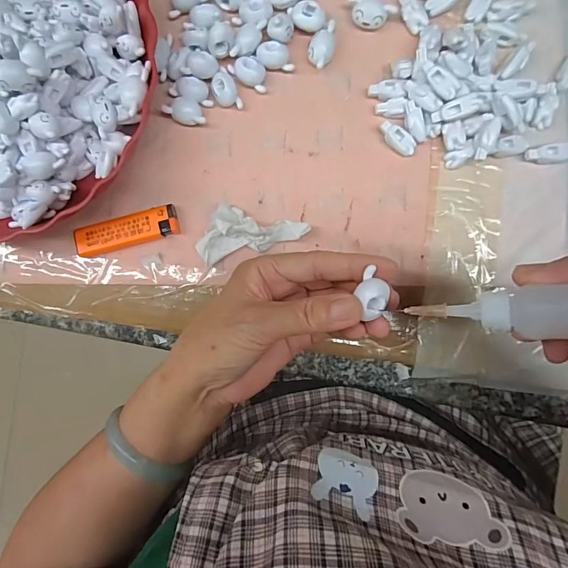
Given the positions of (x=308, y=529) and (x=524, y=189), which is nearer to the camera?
(x=308, y=529)

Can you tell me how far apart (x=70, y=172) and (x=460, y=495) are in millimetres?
325

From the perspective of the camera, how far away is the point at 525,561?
0.198 meters

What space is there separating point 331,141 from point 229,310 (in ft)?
0.506

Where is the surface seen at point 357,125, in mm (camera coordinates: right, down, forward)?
(51, -116, 297)

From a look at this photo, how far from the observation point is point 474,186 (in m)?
0.297

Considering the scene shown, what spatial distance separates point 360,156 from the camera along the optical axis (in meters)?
0.298

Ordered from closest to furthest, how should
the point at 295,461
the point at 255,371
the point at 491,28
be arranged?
the point at 295,461, the point at 255,371, the point at 491,28

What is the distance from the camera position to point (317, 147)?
0.298m

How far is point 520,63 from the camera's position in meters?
0.289

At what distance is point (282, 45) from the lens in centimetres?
28.7

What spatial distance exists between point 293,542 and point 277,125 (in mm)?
263

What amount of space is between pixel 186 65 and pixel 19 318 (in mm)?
241

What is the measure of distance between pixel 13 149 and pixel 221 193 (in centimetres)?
15.3

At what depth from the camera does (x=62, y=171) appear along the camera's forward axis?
0.273m

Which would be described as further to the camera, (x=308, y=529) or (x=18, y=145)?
(x=18, y=145)

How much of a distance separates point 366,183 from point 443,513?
0.208 meters

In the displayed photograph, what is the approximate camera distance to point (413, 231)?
297mm

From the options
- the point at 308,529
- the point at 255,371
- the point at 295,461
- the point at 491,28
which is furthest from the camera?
the point at 491,28

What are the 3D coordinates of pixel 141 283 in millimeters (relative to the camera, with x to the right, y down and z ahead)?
(-113, -1, 296)

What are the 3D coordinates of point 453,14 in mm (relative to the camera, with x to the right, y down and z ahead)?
(118, -193, 300)

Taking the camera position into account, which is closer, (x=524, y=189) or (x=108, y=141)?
(x=108, y=141)

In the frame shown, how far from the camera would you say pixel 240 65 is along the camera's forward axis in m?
0.285
